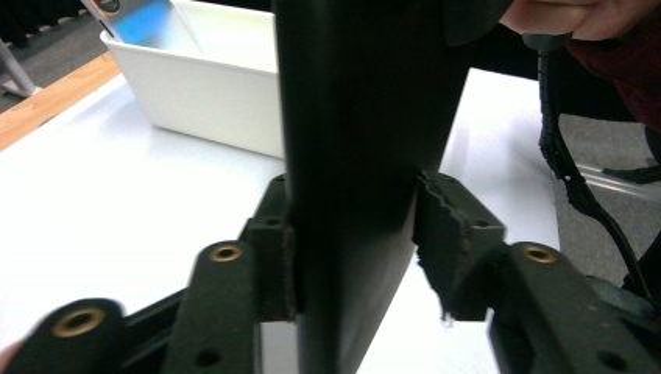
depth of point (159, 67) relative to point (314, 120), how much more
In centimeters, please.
Around 21 centimeters deeper.
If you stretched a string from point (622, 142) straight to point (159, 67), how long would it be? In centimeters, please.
About 171 centimeters, straight-line.
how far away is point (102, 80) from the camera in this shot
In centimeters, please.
Close to 45 centimeters.
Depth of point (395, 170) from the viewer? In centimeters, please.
Roughly 9 centimeters from the viewpoint.
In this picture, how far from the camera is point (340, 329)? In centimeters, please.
Maybe 9 centimeters.
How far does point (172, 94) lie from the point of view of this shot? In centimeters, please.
Looks like 30 centimeters.
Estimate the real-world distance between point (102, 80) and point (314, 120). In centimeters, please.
51 centimeters or so.
